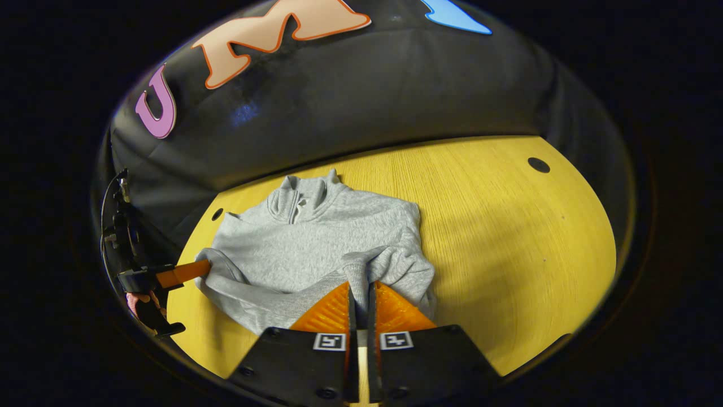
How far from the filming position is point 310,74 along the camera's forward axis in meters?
0.270

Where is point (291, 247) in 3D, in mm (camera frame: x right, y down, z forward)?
(-102, 65, 244)

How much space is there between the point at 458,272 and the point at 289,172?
0.451 metres

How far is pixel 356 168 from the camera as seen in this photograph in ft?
1.191

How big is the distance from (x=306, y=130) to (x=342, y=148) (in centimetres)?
9.9

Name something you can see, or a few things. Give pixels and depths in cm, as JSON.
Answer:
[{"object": "sweatshirt", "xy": [316, 238], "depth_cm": 24.5}]

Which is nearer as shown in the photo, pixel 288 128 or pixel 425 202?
pixel 425 202

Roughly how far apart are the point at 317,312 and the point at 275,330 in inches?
1.33

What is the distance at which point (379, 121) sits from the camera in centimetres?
35.1

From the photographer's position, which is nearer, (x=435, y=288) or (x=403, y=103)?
(x=435, y=288)

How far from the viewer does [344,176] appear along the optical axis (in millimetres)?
356

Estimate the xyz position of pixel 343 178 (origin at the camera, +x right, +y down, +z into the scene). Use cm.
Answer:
(-3.6, -6.8, 35.3)

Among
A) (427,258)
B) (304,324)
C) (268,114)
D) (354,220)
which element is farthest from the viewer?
(268,114)

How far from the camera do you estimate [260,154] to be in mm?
404

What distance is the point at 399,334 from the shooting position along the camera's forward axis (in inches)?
2.50

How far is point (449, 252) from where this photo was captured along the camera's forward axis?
0.611 feet

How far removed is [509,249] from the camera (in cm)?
15.9

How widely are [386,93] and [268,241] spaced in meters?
0.391
